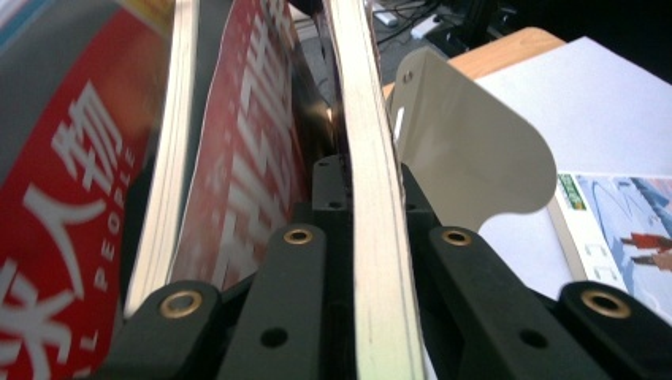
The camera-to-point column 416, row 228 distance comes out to 8 cm.
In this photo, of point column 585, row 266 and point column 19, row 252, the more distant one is point column 585, row 266.
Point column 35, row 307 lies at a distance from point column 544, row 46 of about 71 cm.
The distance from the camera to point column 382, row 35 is 173 cm.
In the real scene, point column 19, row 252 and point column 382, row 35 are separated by 186 cm, point to point.
